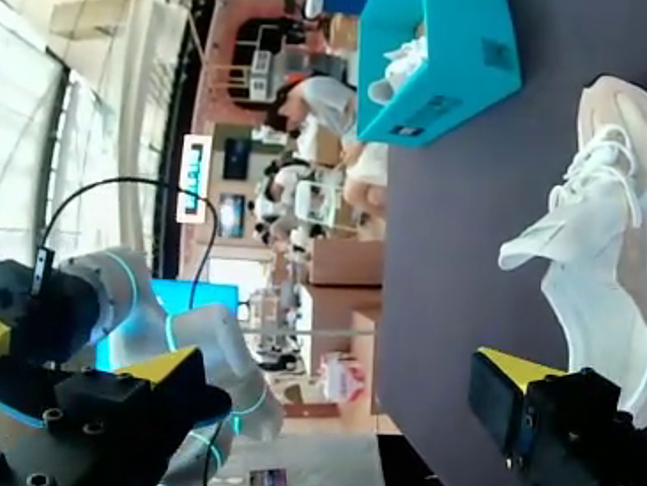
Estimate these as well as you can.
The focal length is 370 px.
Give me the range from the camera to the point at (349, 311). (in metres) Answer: 2.86 meters.
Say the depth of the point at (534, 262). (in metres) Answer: 0.39 meters.
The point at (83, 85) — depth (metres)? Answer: 5.11 meters.
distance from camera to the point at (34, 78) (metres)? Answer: 4.31 meters.
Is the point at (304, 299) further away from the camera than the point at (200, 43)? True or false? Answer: False.
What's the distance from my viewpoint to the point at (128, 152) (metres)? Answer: 5.75 meters.
